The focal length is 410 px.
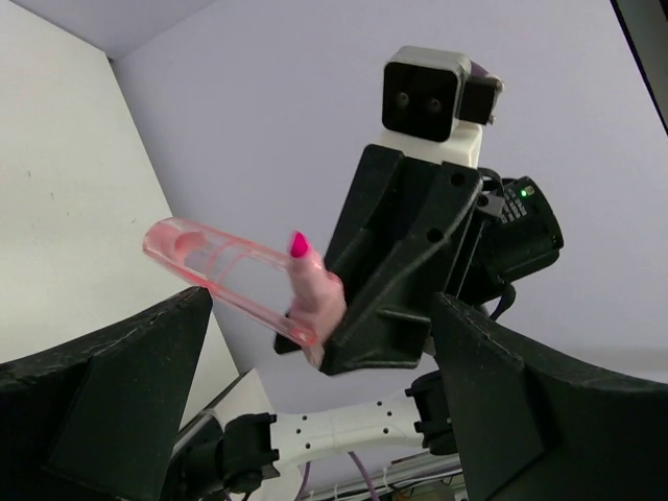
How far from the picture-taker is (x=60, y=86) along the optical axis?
64.2 cm

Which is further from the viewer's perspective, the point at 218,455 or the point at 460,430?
the point at 218,455

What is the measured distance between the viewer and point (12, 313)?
1.418 feet

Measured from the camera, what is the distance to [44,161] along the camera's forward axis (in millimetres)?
554

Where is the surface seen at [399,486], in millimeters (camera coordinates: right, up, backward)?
(124, -444, -776)

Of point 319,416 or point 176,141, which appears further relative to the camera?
point 176,141

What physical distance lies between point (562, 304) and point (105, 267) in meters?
0.746

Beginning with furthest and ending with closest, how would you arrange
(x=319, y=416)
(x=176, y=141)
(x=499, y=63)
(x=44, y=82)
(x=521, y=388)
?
(x=176, y=141) → (x=499, y=63) → (x=44, y=82) → (x=319, y=416) → (x=521, y=388)

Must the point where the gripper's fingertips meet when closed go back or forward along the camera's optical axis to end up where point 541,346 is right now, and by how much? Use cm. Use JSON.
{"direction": "back", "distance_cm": 5.5}

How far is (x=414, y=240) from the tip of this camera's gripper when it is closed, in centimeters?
5.8

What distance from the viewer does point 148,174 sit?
0.786m

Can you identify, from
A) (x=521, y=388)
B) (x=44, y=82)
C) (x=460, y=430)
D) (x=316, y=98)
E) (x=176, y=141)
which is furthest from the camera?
(x=176, y=141)

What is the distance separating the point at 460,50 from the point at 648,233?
0.446 metres

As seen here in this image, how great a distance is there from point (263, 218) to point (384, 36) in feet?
1.352

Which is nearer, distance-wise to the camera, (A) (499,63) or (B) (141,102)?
(A) (499,63)

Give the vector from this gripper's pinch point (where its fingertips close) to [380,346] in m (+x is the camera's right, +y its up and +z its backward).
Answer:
(0.026, -0.023, -0.027)

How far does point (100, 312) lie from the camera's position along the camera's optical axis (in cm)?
54.4

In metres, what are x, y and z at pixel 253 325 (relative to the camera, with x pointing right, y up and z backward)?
(-0.167, -0.146, -0.844)

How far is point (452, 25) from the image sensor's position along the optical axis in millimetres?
721

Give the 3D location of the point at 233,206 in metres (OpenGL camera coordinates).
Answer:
(-0.204, 0.098, -0.832)

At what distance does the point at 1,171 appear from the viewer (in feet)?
1.596

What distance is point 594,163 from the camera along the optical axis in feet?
2.257

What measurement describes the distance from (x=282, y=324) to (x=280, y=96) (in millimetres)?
746

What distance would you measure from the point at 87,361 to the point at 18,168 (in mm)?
568

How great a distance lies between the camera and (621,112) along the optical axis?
67.3 cm

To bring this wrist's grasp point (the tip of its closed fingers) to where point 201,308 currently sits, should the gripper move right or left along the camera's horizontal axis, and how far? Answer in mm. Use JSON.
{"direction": "left", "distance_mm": 41}

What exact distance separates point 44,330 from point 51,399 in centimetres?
48.5
